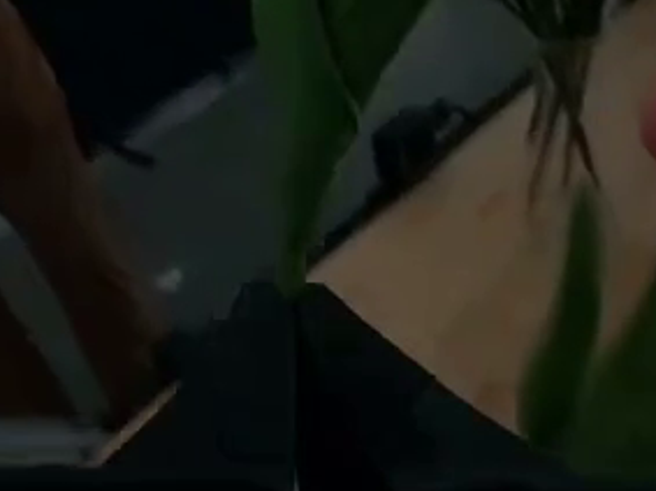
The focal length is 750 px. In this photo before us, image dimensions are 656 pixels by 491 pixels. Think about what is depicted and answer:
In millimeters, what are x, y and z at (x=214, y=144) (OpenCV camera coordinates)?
(-371, -327, 2406)

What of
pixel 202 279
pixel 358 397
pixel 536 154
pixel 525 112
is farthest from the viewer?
pixel 202 279

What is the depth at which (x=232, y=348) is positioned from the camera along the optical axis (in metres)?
0.08

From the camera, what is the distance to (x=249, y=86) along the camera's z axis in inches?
105.49

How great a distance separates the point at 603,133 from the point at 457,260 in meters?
0.19

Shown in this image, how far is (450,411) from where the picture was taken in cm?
7.1

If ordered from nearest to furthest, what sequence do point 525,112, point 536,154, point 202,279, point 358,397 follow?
point 358,397 → point 536,154 → point 525,112 → point 202,279

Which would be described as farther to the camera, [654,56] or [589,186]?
[654,56]

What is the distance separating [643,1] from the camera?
794mm

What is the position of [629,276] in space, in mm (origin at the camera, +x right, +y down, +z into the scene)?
(185, 18, 502)

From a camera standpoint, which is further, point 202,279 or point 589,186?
point 202,279

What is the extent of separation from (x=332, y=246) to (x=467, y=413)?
503 mm

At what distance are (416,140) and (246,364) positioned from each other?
0.53 meters

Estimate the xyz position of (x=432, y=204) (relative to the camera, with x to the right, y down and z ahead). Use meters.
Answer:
(0.077, -0.032, 0.590)

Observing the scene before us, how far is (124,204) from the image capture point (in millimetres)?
2209

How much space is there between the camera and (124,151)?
2472 mm

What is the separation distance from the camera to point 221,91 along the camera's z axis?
269.3 cm

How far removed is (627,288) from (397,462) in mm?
466

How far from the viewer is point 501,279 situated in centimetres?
51.7

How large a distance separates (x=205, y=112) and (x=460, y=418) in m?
2.61

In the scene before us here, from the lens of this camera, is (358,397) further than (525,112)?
No

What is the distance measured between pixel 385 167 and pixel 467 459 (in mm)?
539

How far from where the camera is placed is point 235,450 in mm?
61
